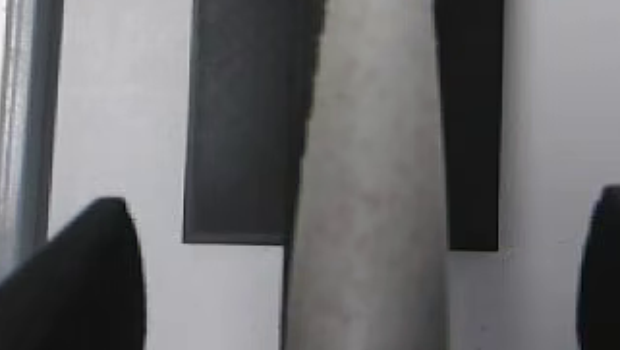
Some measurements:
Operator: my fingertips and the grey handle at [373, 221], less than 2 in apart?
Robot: yes
